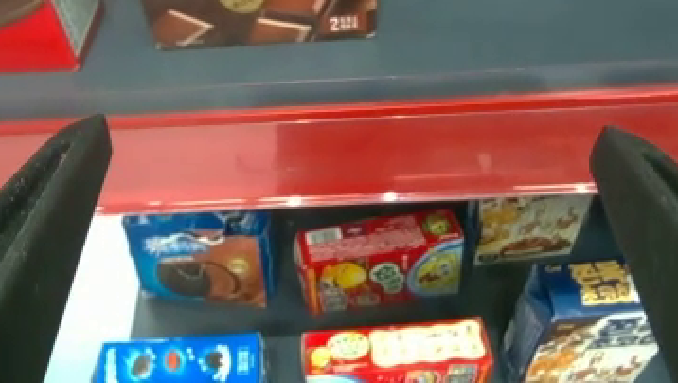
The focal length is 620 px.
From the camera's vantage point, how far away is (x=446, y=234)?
522 millimetres

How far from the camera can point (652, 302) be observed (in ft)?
0.35

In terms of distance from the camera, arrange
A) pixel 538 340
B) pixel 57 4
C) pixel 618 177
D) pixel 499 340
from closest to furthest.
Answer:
pixel 618 177 < pixel 57 4 < pixel 538 340 < pixel 499 340

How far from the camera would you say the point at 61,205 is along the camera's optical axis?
3.91 inches

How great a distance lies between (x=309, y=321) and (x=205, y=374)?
0.13m

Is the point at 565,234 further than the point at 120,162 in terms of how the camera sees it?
Yes

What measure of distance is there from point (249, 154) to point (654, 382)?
0.46m

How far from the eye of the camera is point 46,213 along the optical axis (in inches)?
3.70

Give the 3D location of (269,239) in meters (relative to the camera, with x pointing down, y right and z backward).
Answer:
(0.041, -0.061, -0.541)

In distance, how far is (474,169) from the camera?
0.747ft

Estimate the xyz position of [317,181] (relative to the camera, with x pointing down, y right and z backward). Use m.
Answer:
(-0.004, -0.008, -0.227)

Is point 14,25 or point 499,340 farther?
point 499,340

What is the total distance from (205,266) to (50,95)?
0.34m

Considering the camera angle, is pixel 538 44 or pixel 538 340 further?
pixel 538 340

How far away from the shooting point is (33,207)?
3.75 inches

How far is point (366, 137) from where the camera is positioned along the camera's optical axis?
0.723 ft

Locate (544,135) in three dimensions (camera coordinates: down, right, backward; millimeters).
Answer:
(-20, 72, -224)

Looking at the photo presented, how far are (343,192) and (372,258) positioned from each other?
0.30m

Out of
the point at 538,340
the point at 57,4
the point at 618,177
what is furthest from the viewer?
the point at 538,340

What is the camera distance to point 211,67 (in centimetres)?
22.3

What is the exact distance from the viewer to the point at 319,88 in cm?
21.9

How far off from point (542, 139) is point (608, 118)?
0.92 inches

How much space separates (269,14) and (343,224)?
1.097ft
